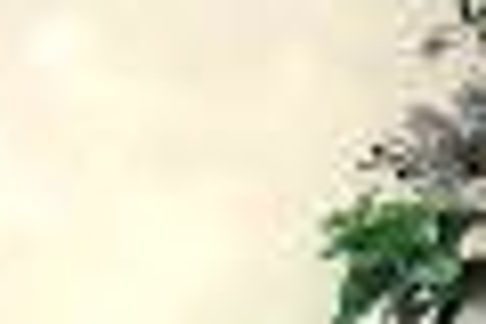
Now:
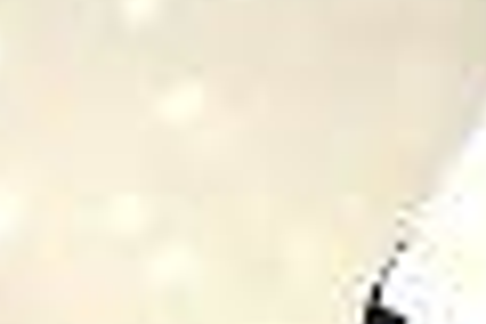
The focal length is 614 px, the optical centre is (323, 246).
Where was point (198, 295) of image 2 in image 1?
[36, 235]
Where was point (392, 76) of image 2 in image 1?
[269, 67]
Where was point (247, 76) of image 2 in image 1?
[132, 33]
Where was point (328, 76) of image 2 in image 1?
[209, 52]
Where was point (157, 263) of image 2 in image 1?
[3, 195]
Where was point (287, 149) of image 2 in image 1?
[154, 112]
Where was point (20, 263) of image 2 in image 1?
out of view
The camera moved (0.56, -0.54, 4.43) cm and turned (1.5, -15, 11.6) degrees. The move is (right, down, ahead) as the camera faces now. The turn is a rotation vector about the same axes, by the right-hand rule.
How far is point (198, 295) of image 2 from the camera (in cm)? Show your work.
In image 1: (36, 235)
Lens distortion: too large to triangulate
Estimated depth ≈ 105.3 cm
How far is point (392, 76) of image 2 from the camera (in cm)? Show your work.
In image 1: (269, 67)
Lens distortion: small
Corrected for the turn = (269, 67) rotated by (-1.5, 15, -11.6) degrees = (396, 82)
Disparity in y = 82 − 76 = 6 px, too small to triangulate
Estimated depth ≈ 75.2 cm
